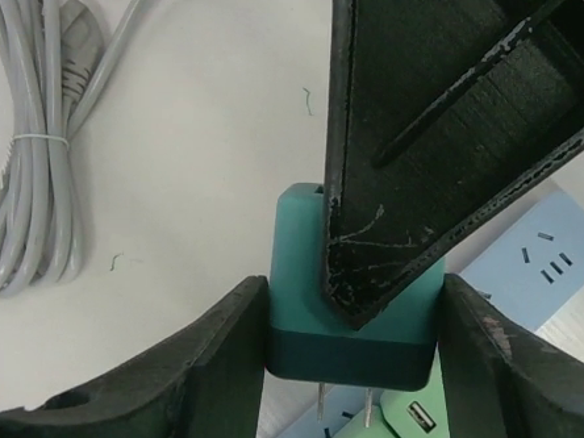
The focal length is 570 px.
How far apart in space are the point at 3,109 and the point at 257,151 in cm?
14.7

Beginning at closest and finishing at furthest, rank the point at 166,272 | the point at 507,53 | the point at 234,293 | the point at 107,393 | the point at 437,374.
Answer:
the point at 107,393 → the point at 507,53 → the point at 234,293 → the point at 437,374 → the point at 166,272

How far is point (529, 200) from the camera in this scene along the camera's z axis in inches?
11.45

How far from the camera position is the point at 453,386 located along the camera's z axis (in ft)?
0.386

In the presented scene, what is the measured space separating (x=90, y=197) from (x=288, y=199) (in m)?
0.222

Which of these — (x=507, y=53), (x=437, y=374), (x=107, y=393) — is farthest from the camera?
(x=437, y=374)

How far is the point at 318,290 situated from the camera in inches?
5.13

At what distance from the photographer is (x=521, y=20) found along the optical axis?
100 millimetres

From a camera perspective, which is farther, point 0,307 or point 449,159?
point 0,307

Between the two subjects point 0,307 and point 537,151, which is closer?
point 537,151

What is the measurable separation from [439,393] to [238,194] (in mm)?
154

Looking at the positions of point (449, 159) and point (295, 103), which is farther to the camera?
point (295, 103)

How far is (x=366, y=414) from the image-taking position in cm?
22.4

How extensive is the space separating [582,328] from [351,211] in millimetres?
217

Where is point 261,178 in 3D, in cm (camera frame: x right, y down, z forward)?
(-1.6, -2.2, 31.3)

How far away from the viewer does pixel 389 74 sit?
109 millimetres

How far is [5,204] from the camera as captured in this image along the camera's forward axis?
1.036ft

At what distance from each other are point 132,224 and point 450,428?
0.235m

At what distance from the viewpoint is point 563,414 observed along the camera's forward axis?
59 mm

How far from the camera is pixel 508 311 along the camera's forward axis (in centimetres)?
25.7

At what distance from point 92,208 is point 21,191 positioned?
1.42 inches

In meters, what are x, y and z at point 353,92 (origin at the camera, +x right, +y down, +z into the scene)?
(0.012, -0.025, 0.112)

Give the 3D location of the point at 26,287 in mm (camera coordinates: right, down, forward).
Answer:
(-139, 36, 320)
